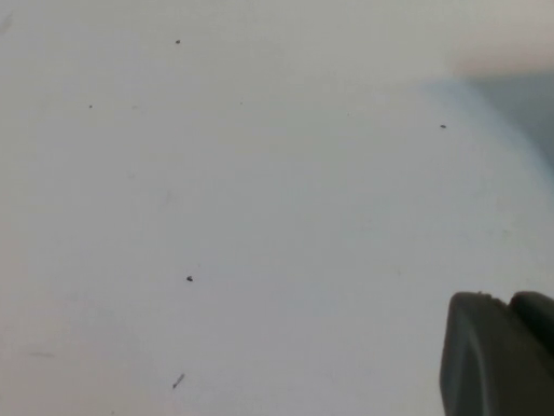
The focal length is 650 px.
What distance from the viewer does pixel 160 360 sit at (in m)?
0.282

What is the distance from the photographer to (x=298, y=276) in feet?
1.021

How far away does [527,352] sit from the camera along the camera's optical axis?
0.088m

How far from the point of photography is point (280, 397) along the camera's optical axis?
0.267 m

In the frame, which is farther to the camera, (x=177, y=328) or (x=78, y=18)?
(x=78, y=18)

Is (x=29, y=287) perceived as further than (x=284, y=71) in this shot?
No

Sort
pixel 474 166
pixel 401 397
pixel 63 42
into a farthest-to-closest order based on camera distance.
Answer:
pixel 63 42, pixel 474 166, pixel 401 397

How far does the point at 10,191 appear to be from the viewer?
14.52 inches

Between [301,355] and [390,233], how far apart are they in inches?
3.26

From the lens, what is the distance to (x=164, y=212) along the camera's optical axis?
13.72 inches

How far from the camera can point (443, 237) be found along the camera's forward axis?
0.323m

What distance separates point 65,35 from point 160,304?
27.9 cm

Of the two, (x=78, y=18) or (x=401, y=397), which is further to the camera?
(x=78, y=18)

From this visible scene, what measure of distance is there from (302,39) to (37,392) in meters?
0.300

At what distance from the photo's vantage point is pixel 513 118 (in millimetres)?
385

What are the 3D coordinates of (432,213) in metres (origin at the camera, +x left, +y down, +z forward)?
(-0.079, 0.003, 0.335)

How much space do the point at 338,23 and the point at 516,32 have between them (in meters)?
0.120

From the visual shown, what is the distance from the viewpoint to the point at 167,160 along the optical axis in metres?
0.380

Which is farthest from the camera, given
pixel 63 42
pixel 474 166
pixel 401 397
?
pixel 63 42

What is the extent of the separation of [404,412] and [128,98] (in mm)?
271

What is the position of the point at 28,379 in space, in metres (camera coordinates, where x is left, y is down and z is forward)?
(0.108, 0.075, 0.280)

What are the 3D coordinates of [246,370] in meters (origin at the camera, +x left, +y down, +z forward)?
(0.013, 0.069, 0.276)

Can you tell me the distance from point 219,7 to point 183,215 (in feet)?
0.744
